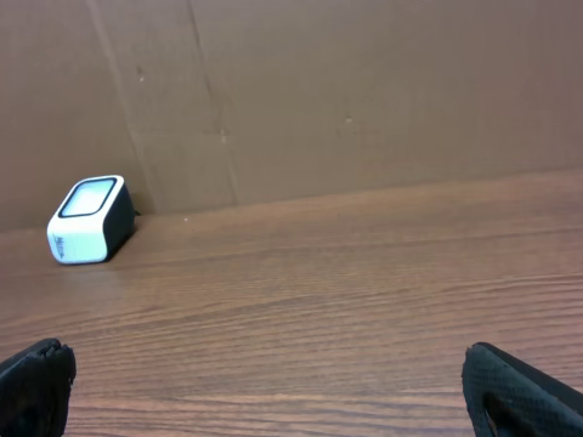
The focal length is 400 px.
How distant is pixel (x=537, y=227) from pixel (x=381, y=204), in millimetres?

191 mm

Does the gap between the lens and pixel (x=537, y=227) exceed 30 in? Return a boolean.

false

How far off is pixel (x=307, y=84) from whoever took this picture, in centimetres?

56 cm

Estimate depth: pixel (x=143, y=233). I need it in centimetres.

61 cm

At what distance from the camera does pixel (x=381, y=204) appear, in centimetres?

57 cm

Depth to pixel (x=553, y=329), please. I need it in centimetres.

32 cm

